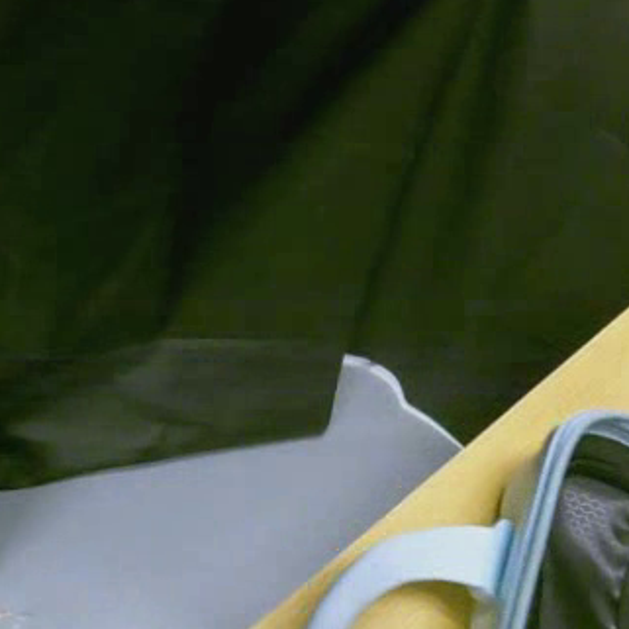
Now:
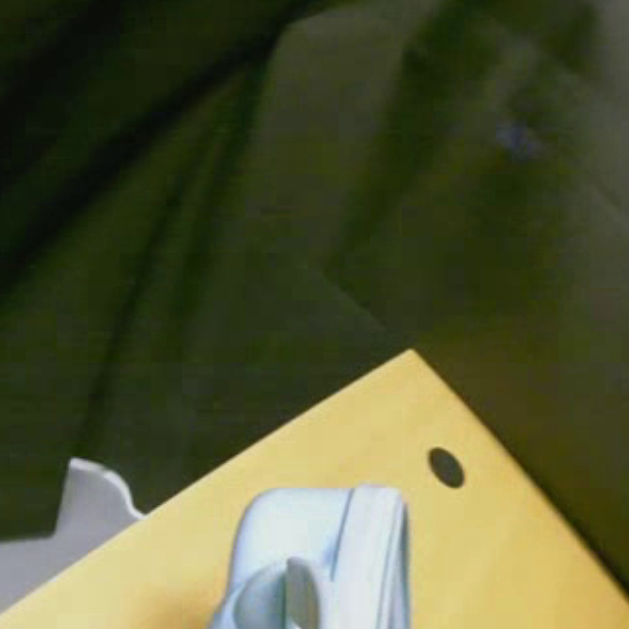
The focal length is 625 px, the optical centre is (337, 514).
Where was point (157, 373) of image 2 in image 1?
[440, 258]
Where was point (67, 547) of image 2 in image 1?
[343, 448]
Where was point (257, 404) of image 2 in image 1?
[560, 287]
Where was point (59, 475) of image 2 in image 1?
[333, 370]
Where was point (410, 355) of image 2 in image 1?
out of view
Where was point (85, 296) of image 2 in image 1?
[362, 172]
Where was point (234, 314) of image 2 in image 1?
[528, 188]
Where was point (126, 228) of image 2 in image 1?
[402, 95]
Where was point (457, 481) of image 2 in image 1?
out of view
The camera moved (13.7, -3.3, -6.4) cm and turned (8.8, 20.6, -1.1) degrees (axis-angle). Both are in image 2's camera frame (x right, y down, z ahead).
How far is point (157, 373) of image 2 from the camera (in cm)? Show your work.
Match in image 1: (440, 258)
Lens distortion: too large to triangulate
Estimated depth ≈ 99.3 cm
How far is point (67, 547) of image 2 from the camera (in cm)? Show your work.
Match in image 1: (343, 448)
Lens distortion: too large to triangulate
Estimated depth ≈ 110.8 cm
